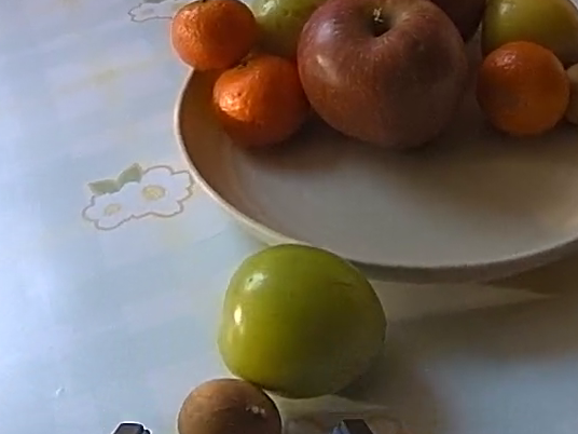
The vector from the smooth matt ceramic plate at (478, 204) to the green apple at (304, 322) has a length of 10.7 cm.
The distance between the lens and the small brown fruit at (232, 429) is 21.9 cm.
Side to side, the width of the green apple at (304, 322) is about 4.7 cm.
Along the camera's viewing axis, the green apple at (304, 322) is 22.3 cm out.
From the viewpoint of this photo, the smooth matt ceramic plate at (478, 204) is 29.4 cm away.
